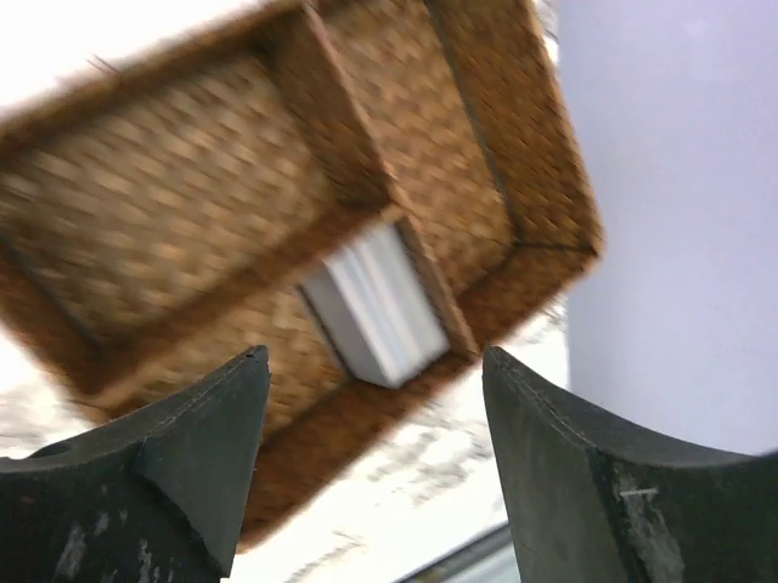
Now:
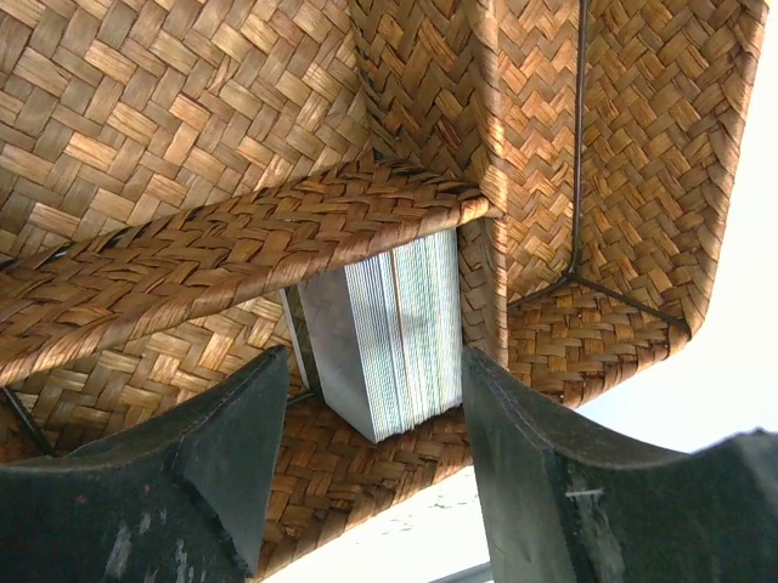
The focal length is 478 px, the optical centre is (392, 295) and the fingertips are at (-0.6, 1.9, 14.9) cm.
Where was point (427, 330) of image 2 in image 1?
[400, 299]
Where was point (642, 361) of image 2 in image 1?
[565, 284]
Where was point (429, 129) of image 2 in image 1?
[361, 176]
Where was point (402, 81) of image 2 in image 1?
[337, 154]
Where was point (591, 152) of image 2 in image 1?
[495, 153]
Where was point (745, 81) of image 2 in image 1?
[552, 83]
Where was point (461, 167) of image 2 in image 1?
[382, 190]
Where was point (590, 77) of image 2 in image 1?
[474, 104]
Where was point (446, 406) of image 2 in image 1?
[437, 352]
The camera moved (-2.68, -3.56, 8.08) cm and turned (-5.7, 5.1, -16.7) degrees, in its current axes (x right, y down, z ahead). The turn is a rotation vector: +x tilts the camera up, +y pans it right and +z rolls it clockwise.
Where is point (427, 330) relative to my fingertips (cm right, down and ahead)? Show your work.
In image 1: (400, 299)
Lens distortion: small
With the camera's turn undone = (400, 299) rotated by (5.7, -5.1, 16.7) degrees = (363, 248)
Shift in y = 248 - 330 = -82 px
Pixels from centre = 248 - 295 = -47 px
Depth = (focal length · move down - pixels from centre · move ahead) / shift = (478 · (-3.56) - (-47) · 8.08) / (-82) = (-1701.68 - (-379.76)) / (-82) = -1321.92 / (-82) = 16.1 cm
Right of the camera = (x - centre x) · depth / focal length = (427 - 392) · 16.1 / 478 = 1.2 cm
Down from the camera = (y - centre y) · depth / focal length = (330 - 295) · 16.1 / 478 = 1.2 cm
Offset = (right, down, depth) - fingertips = (1.2, 1.2, 16.1) - (-0.6, 1.9, 14.9) = (1.8, -0.7, 1.2) cm
Between the fingers? maybe
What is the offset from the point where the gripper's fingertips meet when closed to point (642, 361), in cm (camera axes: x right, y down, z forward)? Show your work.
In image 1: (565, 284)
Lens distortion: small
With the camera's turn undone = (565, 284) rotated by (5.7, -5.1, 16.7) degrees = (522, 281)
Shift in x = 522 - 642 = -120 px
Pixels from centre = 522 - 392 = 130 px
Depth = (focal length · move right - pixels from centre · move ahead) / shift = (478 · (-2.68) - 130 · 8.08) / (-120) = (-1281.04 - 1050.4) / (-120) = -2331.44 / (-120) = 19.4 cm
Right of the camera = (x - centre x) · depth / focal length = (642 - 392) · 19.4 / 478 = 10.1 cm
Down from the camera = (y - centre y) · depth / focal length = (361 - 295) · 19.4 / 478 = 2.7 cm
Offset = (right, down, depth) - fingertips = (10.1, 2.7, 19.4) - (-0.6, 1.9, 14.9) = (10.7, 0.8, 4.5) cm
Between the fingers? no
